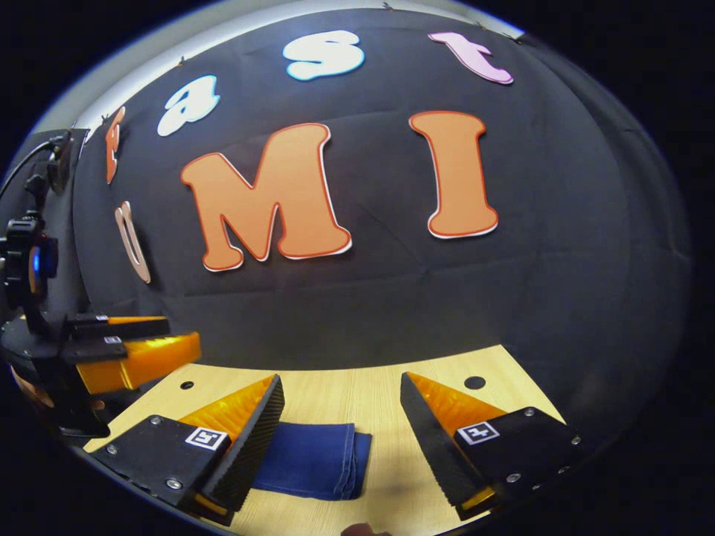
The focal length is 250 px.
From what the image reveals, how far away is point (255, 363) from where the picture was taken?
60.2 cm

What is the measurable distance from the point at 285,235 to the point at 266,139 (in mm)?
237

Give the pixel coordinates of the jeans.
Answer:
[314, 460]

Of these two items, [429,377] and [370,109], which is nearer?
[370,109]

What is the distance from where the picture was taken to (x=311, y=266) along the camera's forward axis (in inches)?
18.88

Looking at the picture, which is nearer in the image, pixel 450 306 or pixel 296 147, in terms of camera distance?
pixel 296 147

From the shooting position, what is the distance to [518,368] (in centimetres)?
46.6

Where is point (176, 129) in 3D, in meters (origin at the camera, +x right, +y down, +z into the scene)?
(-0.445, -0.412, 0.372)

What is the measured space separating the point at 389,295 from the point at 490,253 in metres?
0.252

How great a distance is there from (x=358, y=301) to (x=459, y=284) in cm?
22.9

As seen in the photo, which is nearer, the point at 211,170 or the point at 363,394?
the point at 211,170

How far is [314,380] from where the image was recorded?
58.0 centimetres

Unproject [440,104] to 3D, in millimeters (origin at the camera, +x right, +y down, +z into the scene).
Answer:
(189, -395, 371)

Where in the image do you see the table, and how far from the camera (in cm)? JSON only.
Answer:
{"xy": [340, 401], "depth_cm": 48.1}

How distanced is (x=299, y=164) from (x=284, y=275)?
0.856 ft

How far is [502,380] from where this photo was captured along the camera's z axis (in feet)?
1.456

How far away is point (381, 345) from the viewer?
56.3cm

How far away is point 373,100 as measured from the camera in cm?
37.3

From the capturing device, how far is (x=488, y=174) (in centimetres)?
41.6
